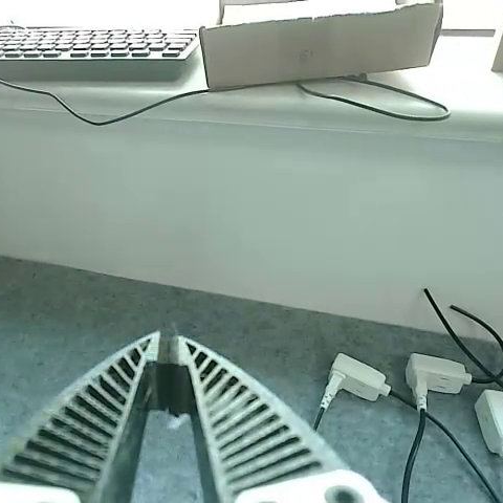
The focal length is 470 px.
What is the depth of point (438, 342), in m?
0.51
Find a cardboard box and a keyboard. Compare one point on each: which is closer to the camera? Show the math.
Cardboard box: at (323, 40), depth ≈ 36.8 cm
Keyboard: at (36, 44), depth ≈ 46.4 cm
Compare the depths: 36.8 < 46.4
Closer to the camera: cardboard box
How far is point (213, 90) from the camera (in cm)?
39.8
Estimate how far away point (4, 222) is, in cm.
64.4
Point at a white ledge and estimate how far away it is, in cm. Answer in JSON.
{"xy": [172, 116], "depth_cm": 42.0}
